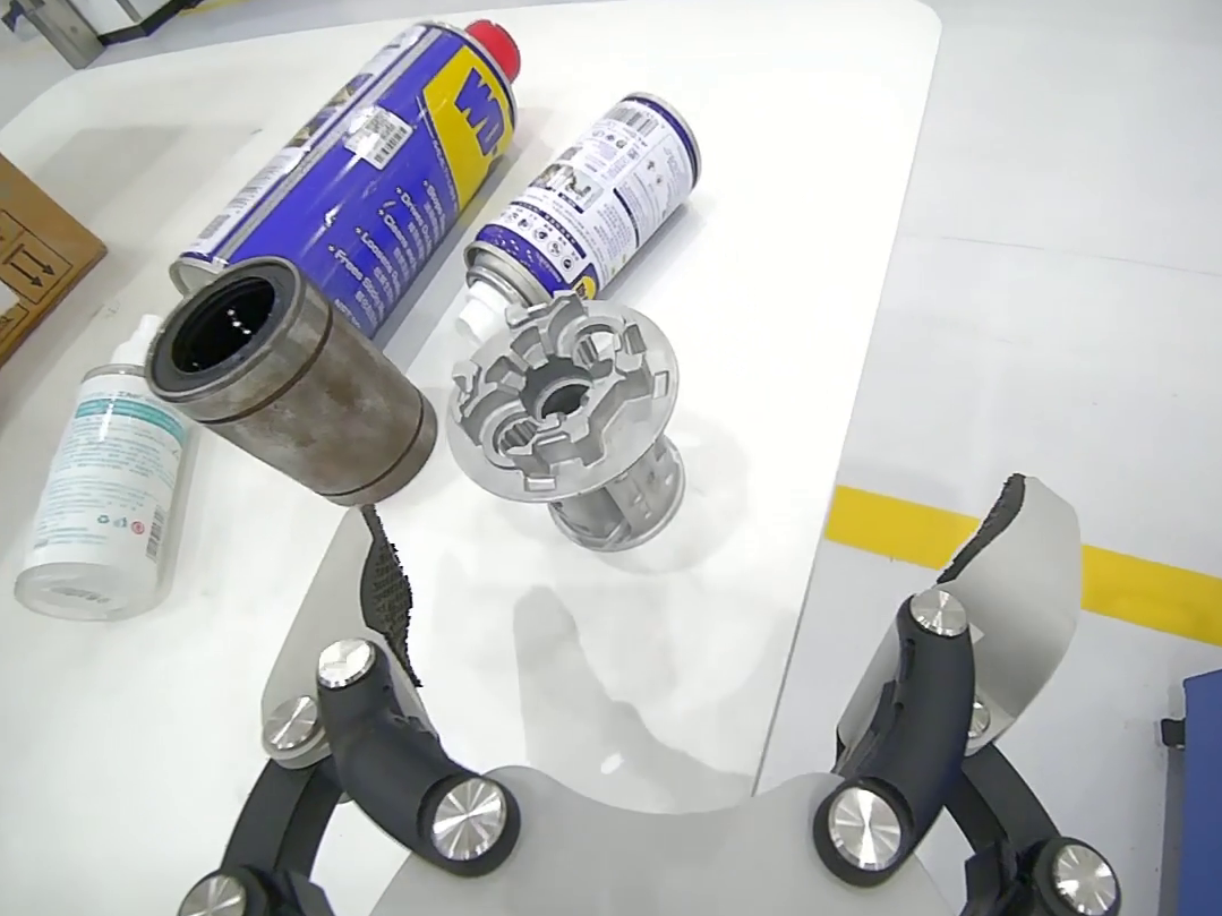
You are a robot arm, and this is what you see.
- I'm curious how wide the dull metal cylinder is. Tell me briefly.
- Close to 51 mm.
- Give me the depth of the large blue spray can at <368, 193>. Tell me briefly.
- 204 mm, roughly.
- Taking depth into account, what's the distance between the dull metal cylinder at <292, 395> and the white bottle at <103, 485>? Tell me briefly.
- My estimate is 107 mm.
